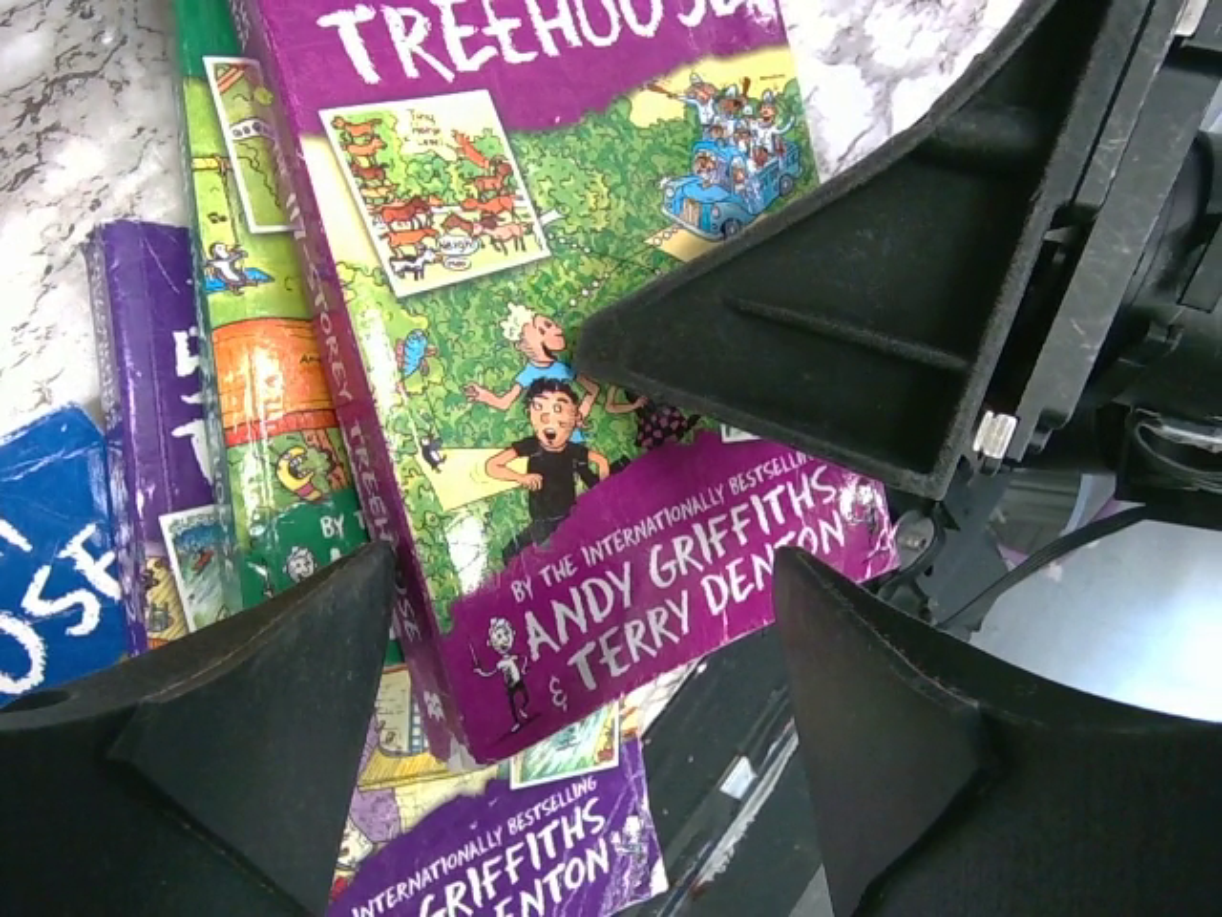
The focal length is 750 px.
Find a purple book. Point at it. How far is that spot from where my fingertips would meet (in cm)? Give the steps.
Where the fingertips would meet: at (583, 562), depth ≈ 14.9 cm
Purple book: at (138, 258), depth ≈ 16.2 cm
Ahead = object depth - fingertip depth = 16.2 - 14.9 = 1.3 cm
Right of the fingertips ≈ -9.8 cm
Down from the fingertips ≈ -6.4 cm
Distance = √(ahead² + right² + down²) = √(1.3² + (-9.8)² + (-6.4)²) = 11.8 cm
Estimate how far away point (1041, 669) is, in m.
0.410
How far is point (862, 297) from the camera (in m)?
0.144
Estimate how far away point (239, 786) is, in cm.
8.6
